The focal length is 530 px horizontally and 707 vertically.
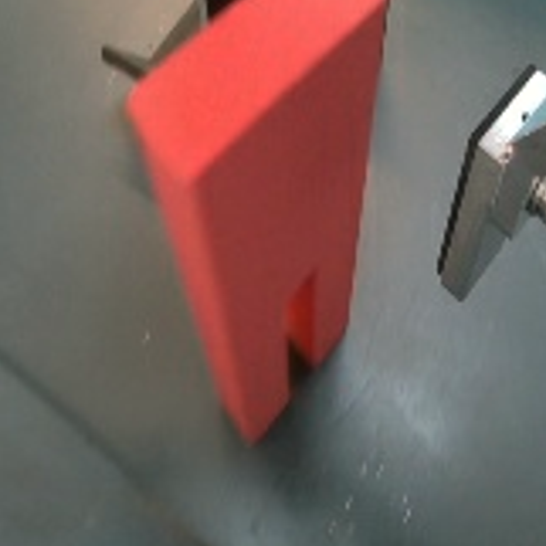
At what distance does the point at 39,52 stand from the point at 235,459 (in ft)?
0.76

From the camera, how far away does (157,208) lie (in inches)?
11.35

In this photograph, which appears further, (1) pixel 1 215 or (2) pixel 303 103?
(1) pixel 1 215

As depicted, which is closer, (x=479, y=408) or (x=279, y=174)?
(x=279, y=174)

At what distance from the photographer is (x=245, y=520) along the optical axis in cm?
22.9

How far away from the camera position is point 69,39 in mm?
338

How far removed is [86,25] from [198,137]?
10.64 inches

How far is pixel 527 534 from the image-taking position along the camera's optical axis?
0.719 ft

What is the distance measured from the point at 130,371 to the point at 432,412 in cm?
14.1

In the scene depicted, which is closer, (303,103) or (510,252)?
(303,103)

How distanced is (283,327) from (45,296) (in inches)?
5.61

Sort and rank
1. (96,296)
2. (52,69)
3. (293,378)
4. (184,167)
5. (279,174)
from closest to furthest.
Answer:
(184,167), (279,174), (293,378), (96,296), (52,69)

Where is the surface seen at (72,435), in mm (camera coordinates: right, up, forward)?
(-84, -51, 233)

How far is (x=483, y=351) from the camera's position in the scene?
0.25 meters

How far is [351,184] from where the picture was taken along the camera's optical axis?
0.559 ft

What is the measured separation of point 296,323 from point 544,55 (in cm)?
21.4

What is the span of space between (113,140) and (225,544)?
0.18 metres

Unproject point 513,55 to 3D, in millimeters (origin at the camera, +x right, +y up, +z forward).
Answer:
(151, 102, 315)

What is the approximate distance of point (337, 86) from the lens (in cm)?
13.2

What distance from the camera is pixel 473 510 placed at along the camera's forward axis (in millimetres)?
224

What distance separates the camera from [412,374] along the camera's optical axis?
0.811ft

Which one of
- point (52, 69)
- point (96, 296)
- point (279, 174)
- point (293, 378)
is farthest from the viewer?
point (52, 69)

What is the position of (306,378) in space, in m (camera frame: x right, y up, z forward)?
(0.016, -0.037, 0.250)
